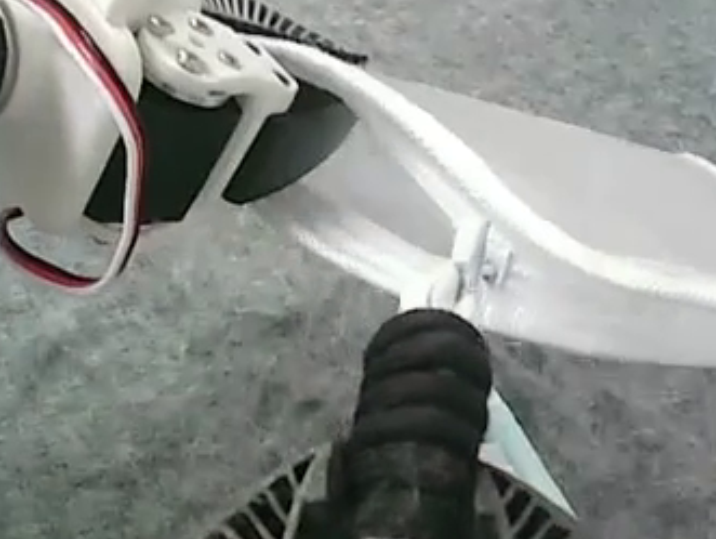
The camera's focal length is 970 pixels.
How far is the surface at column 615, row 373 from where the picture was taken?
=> About 31.9 cm from the camera.
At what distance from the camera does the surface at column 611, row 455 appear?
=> Roughly 30.0 cm.
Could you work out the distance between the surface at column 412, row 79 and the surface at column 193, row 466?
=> Looks like 18.9 cm.
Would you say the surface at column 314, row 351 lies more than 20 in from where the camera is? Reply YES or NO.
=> NO
